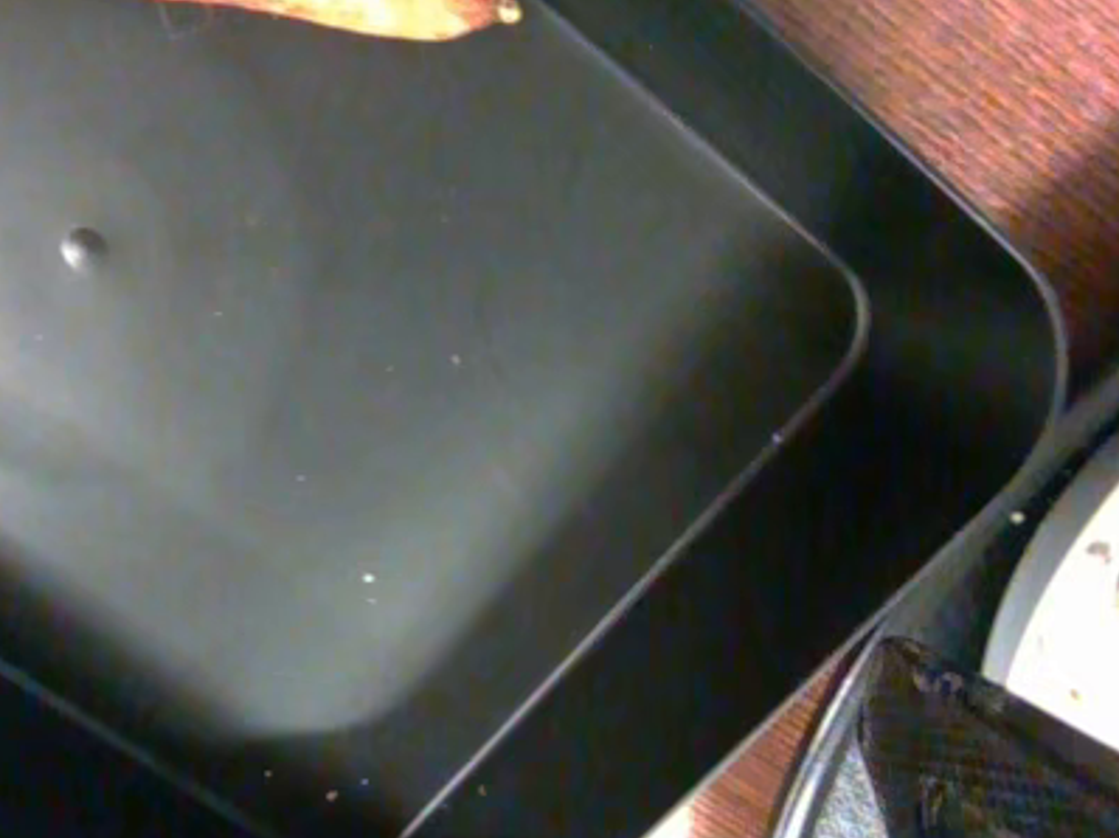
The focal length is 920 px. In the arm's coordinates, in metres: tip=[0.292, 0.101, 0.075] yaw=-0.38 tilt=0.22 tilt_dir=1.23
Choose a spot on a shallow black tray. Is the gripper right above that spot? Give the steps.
Shallow black tray: at (383, 490)
Spot straight below the gripper: (425, 444)
Offset right in the image ≈ -0.008 m
Offset up in the image ≈ -0.010 m
Image right, in the arm's axes = (cos(yaw), sin(yaw)) = (cos(-0.38), sin(-0.38)) = (0.929, -0.371)
Image up, in the arm's axes = (-sin(yaw), cos(yaw)) = (0.371, 0.929)
Move = offset right × image right + offset up × image up = -0.008 × (0.929, -0.371) + (-0.010) × (0.371, 0.929) = (-0.011, -0.006) m
Target = tip + move = (0.292, 0.101) + (-0.011, -0.006) = (0.281, 0.095) m
Distance to move = √((-0.011)² + (-0.006)²) = 0.013 m
Lined up (within 0.02 m)? 0.013 < 0.02, so yes
